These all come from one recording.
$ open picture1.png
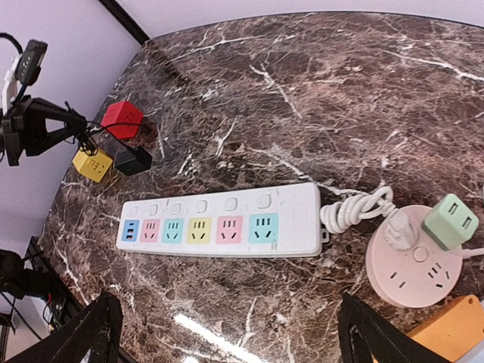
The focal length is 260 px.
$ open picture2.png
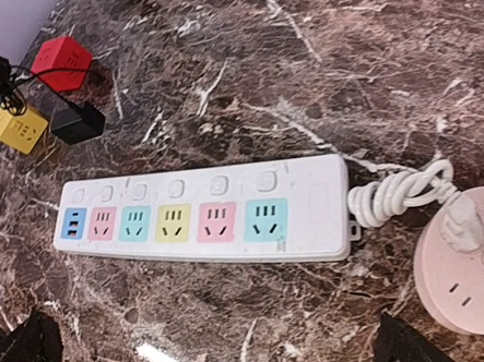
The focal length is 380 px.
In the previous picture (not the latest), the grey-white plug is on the right.
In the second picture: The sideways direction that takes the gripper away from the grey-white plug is left.
